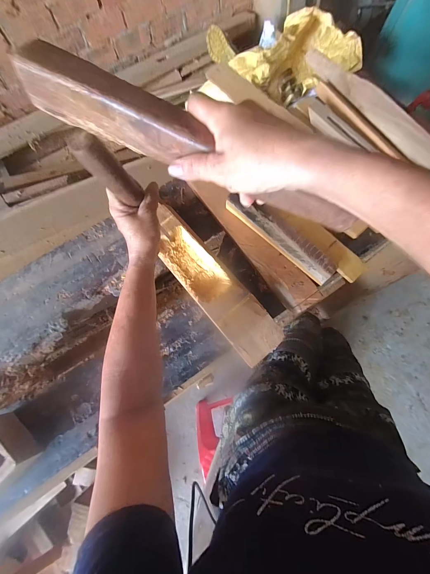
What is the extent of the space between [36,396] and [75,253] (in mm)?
293

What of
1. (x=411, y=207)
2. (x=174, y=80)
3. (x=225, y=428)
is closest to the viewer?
(x=411, y=207)

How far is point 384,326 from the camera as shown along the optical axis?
1.166 metres

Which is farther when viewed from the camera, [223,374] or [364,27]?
[364,27]

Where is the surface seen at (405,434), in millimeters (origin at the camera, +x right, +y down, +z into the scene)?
(838, 651, 1082)

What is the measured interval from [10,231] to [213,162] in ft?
2.983

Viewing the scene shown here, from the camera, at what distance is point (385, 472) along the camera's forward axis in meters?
0.349

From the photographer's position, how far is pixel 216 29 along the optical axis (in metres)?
1.121

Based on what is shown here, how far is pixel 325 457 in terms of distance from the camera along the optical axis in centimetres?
36.3

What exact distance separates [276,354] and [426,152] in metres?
0.540

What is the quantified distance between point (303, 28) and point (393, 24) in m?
0.548

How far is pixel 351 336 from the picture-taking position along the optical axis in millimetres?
1143

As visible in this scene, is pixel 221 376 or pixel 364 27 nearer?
pixel 221 376

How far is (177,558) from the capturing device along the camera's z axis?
0.721 ft

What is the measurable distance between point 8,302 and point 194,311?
388mm

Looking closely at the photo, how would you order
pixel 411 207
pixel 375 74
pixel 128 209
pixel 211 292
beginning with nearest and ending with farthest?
1. pixel 411 207
2. pixel 128 209
3. pixel 211 292
4. pixel 375 74

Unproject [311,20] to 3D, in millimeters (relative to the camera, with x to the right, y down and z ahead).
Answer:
(411, -1137, 1047)

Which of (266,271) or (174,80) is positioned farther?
(174,80)

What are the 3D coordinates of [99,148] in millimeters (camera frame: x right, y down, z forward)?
(-122, -146, 260)

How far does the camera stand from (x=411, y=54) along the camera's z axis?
1215 mm

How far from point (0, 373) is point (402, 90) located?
2076 millimetres

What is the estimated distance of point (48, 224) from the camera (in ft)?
2.786

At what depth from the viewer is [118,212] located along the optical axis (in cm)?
34.6
